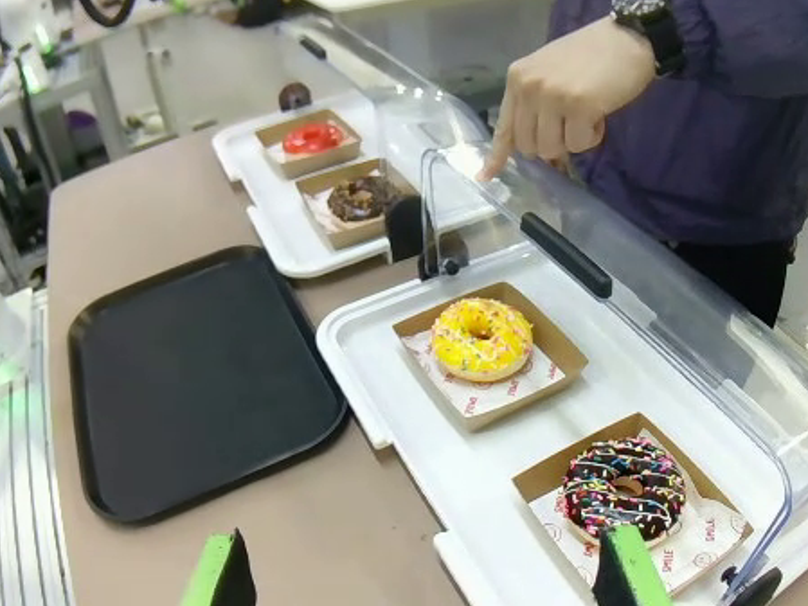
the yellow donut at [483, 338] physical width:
9.0 centimeters.
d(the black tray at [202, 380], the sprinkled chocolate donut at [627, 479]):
41.4 centimeters.
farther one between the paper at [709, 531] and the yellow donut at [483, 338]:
The yellow donut.
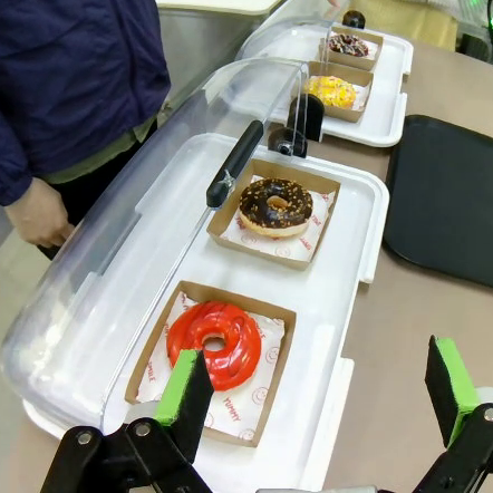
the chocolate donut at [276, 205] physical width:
9.1 centimeters.
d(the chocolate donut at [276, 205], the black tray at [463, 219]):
27.8 centimeters.
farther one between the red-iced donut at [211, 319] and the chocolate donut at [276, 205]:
The chocolate donut.
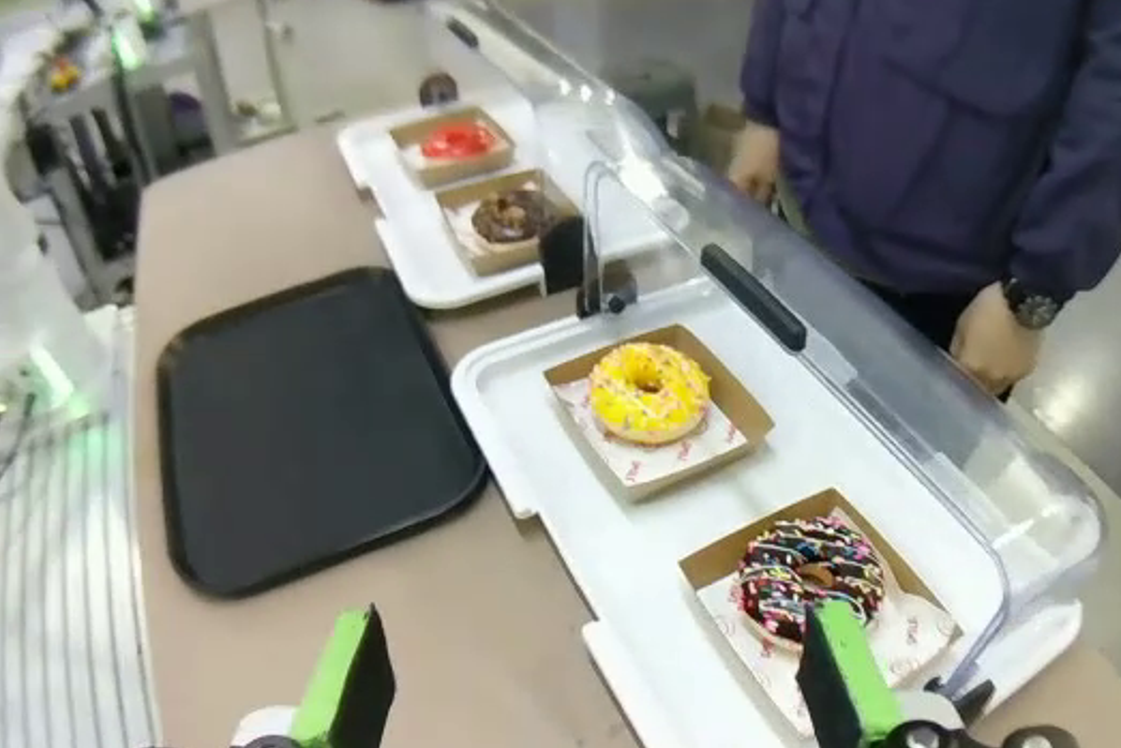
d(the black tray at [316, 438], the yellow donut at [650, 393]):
27.7 centimeters.
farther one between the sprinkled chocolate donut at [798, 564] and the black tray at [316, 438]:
The black tray.
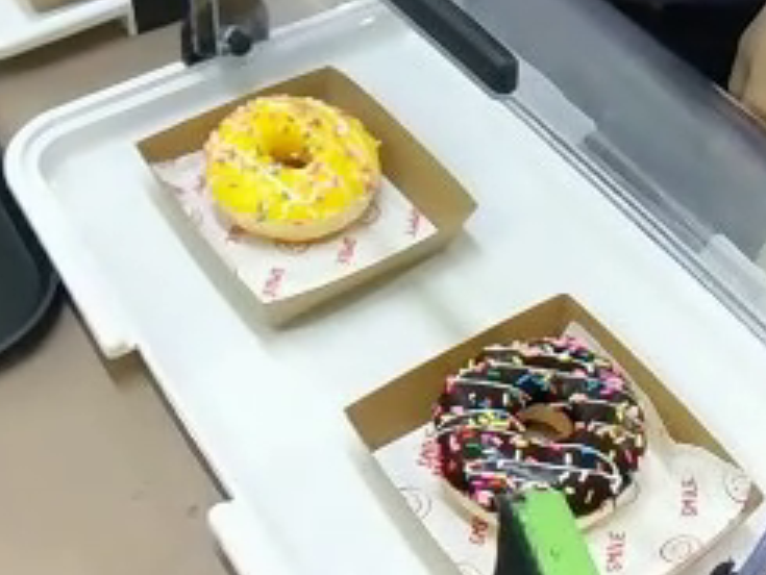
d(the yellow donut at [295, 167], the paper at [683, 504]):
27.1 centimeters.
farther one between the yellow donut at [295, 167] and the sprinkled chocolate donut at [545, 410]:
The yellow donut.
